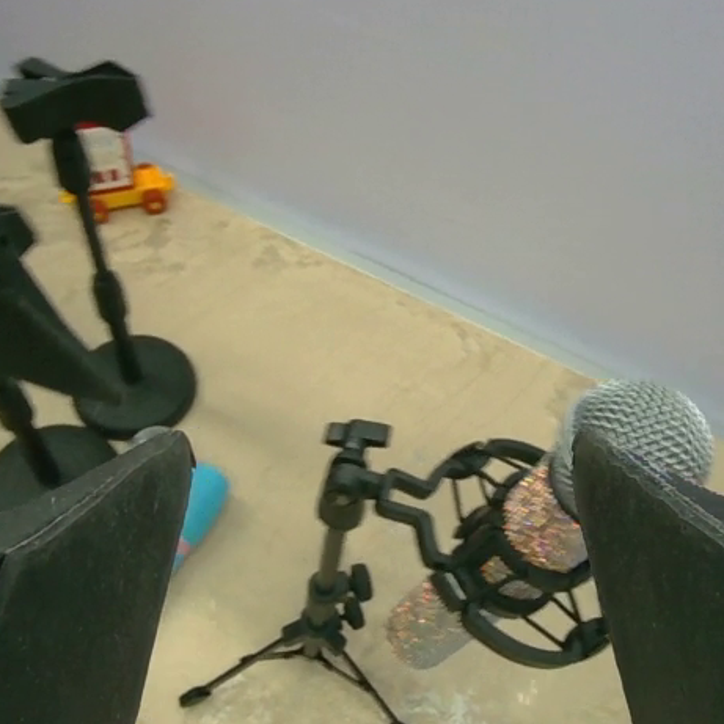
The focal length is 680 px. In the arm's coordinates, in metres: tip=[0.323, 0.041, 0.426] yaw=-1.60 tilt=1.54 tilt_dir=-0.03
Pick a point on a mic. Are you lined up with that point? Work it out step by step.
Mic: at (541, 515)
Going straight down, the gripper lands: below the image
Error right in the image ~ 0.070 m
Error up in the image ~ 0.043 m
Image right, in the arm's axes = (cos(yaw), sin(yaw)) = (cos(-1.60), sin(-1.60)) = (-0.029, -1.000)
Image up, in the arm's axes = (-sin(yaw), cos(yaw)) = (1.000, -0.029)
Move = error right * image right + error up * image up = 0.070 * (-0.029, -1.000) + 0.043 * (1.000, -0.029) = (0.041, -0.071) m
Target = tip + move = (0.323, 0.041) + (0.041, -0.071) = (0.364, -0.030) m
Length of the move = sqrt(0.041**2 + (-0.071)**2) = 0.082 m
Lined up (within 0.02 m)? 0.082 >= 0.02, so no
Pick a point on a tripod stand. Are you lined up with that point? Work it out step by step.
Tripod stand: at (341, 592)
Going straight down, the gripper lands: below the image
Error right in the image ~ 0.008 m
Error up in the image ~ 0.076 m
Image right, in the arm's axes = (cos(yaw), sin(yaw)) = (cos(-1.60), sin(-1.60)) = (-0.029, -1.000)
Image up, in the arm's axes = (-sin(yaw), cos(yaw)) = (1.000, -0.029)
Move = error right * image right + error up * image up = 0.008 * (-0.029, -1.000) + 0.076 * (1.000, -0.029) = (0.076, -0.010) m
Target = tip + move = (0.323, 0.041) + (0.076, -0.010) = (0.399, 0.031) m
Length of the move = sqrt(0.076**2 + (-0.010)**2) = 0.077 m
Lined up (within 0.02 m)? 0.077 >= 0.02, so no
